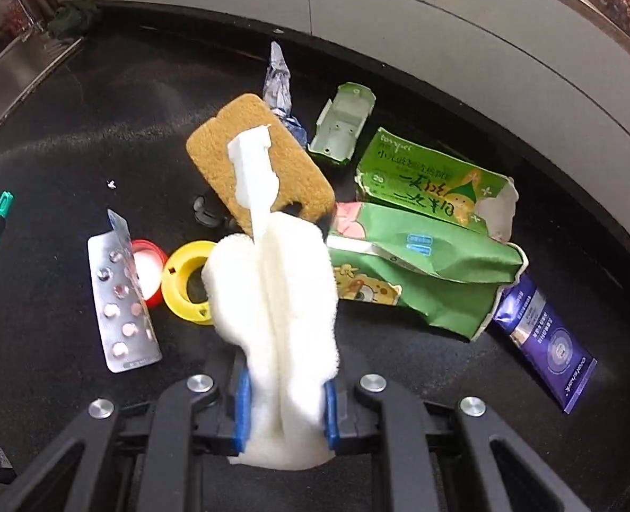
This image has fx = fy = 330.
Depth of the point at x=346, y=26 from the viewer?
239 millimeters

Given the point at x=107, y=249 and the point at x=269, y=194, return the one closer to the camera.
The point at x=269, y=194

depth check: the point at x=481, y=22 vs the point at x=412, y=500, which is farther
The point at x=481, y=22

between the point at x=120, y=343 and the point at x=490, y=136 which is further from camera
The point at x=490, y=136

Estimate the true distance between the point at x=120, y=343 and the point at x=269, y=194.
182 millimeters

